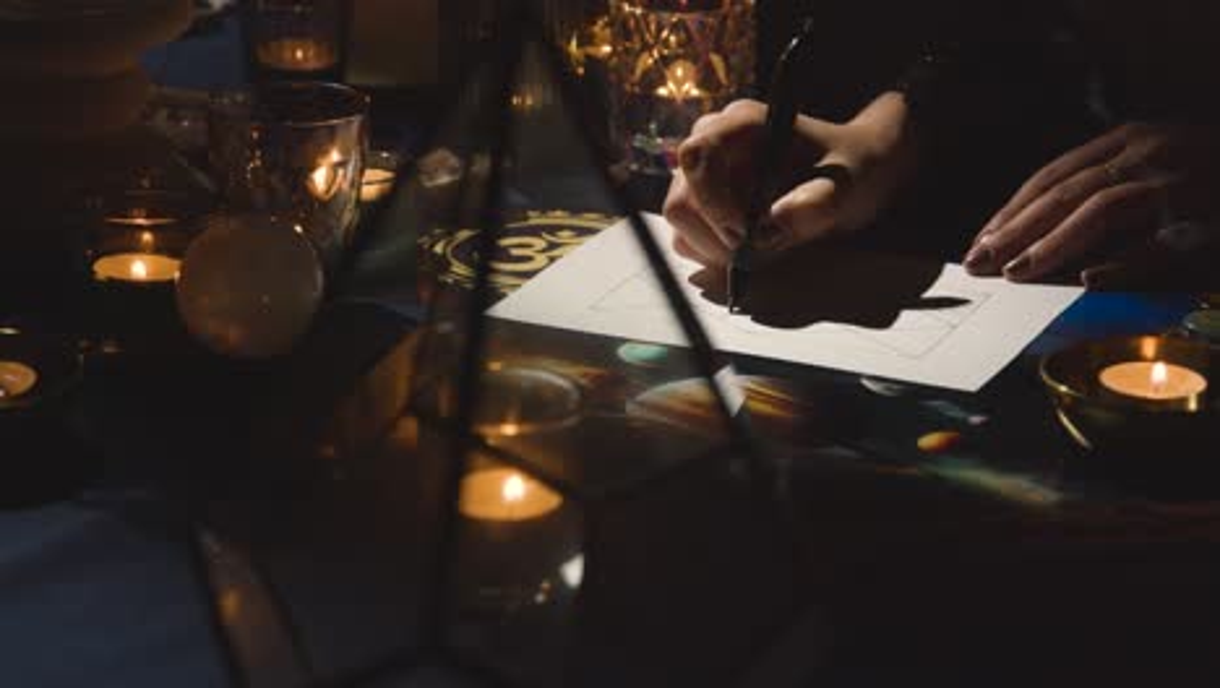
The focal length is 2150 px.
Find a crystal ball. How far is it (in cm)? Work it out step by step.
Position in the image: (251, 285)
Edge pixels: (204, 345), (298, 225)
Apparent span = √((298 - 204)² + (345 - 225)²) = 152 px
Real span ≈ 6.8 cm
Depth = focal length · real span / apparent span = 2150 · 6.8 / 152 = 96.2 cm
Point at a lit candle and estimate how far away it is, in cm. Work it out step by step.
Position in the image: (507, 496)
Edge pixels: (462, 493), (561, 501)
Apparent span = √((561 - 462)² + (501 - 493)²) = 99 px
Real span ≈ 3.5 cm
Depth = focal length · real span / apparent span = 2150 · 3.5 / 99 = 76.0 cm
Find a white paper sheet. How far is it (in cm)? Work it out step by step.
Position in the image: (882, 353)
Edge pixels: (496, 306), (1033, 337)
Apparent span = √((1033 - 496)² + (337 - 306)²) = 538 px
Real span ≈ 26.3 cm
Depth = focal length · real span / apparent span = 2150 · 26.3 / 538 = 105.1 cm
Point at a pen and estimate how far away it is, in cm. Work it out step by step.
Position in the image: (770, 157)
Edge pixels: (731, 311), (806, 19)
Apparent span = √((806 - 731)² + (311 - 19)²) = 301 px
Real span ≈ 15.4 cm
Depth = focal length · real span / apparent span = 2150 · 15.4 / 301 = 110.0 cm
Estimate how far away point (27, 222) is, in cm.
109.7
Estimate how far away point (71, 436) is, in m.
0.930
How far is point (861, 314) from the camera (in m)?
1.059
